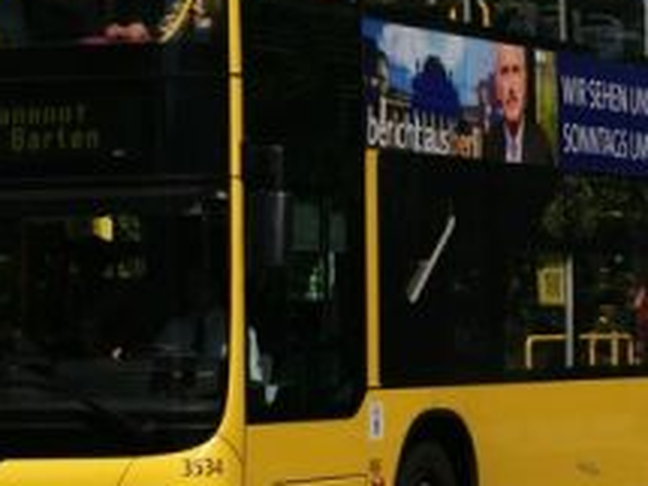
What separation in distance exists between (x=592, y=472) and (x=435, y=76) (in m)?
3.19

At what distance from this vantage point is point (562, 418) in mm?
21564

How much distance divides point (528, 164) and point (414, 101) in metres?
1.55

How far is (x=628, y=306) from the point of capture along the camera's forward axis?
22655mm

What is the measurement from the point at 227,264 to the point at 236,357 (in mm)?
472

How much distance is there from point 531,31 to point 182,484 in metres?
5.15

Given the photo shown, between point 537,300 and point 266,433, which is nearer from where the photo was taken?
point 266,433

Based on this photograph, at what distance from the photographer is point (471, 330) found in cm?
2034

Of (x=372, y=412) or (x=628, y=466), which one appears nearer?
(x=372, y=412)

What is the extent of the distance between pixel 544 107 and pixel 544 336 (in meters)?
1.41

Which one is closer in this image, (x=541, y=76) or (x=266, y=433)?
(x=266, y=433)

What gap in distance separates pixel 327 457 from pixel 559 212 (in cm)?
361

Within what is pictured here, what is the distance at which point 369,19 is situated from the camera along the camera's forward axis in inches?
764

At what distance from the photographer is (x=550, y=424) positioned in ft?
70.1

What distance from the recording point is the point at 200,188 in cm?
1758

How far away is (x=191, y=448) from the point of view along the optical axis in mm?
17468

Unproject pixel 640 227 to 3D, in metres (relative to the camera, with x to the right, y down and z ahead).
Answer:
(2.05, -0.10, 22.83)

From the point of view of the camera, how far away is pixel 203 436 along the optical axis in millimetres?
17484

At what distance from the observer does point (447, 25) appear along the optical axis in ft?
66.8

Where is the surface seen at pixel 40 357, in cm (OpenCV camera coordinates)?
(-144, 58, 1777)

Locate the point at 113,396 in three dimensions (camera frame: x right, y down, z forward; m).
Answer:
(-1.06, 0.77, 17.62)
